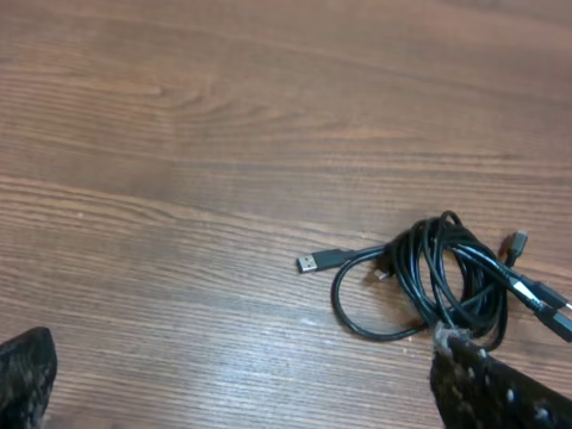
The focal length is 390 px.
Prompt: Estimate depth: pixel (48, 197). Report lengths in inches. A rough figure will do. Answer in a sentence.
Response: The distance between the lens and pixel (48, 197) is 11 in.

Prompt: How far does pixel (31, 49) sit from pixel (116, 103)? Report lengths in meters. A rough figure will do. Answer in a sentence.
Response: Between pixel (116, 103) and pixel (31, 49), the distance is 0.11 m.

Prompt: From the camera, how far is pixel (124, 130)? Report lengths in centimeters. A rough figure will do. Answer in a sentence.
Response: Pixel (124, 130) appears at a camera distance of 33 cm.

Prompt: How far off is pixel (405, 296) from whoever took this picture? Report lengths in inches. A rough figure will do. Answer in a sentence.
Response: Pixel (405, 296) sits 13 in from the camera.

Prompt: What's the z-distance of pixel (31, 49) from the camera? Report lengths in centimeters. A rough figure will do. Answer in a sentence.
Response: Pixel (31, 49) lies at roughly 35 cm from the camera.

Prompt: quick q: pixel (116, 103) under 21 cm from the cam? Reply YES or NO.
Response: NO.

